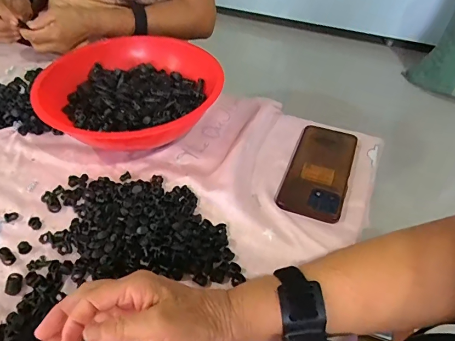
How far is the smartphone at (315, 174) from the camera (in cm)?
49.2
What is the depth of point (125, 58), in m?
0.490
